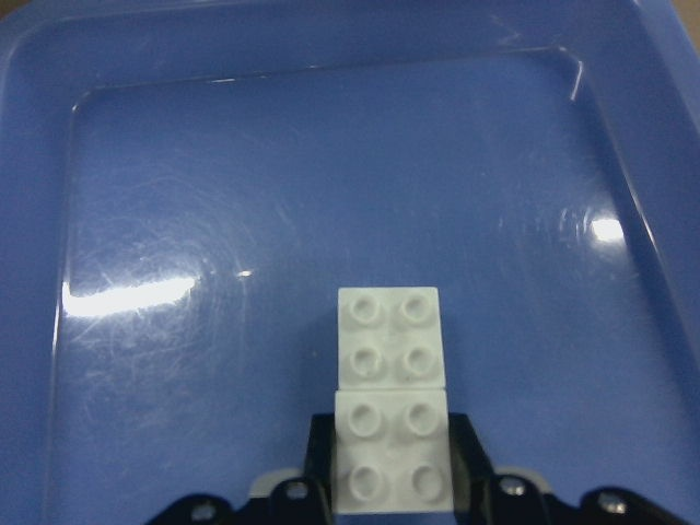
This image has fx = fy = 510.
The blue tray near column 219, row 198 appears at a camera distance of 0.20 m.
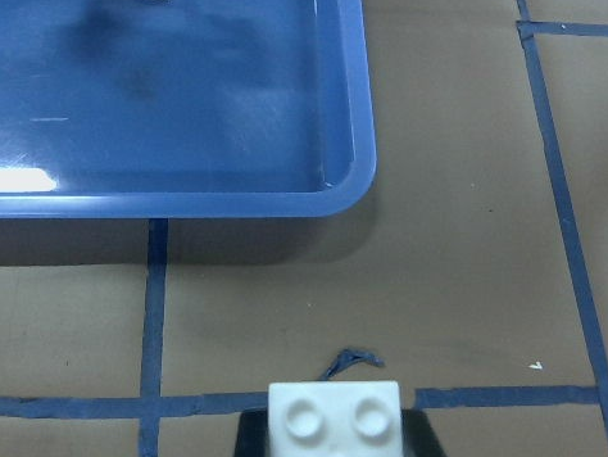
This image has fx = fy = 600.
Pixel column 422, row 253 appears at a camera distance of 0.34 m.
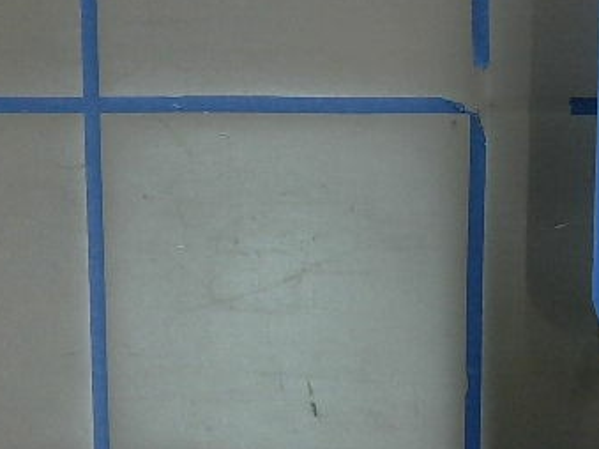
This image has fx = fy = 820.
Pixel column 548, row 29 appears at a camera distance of 0.48 m.
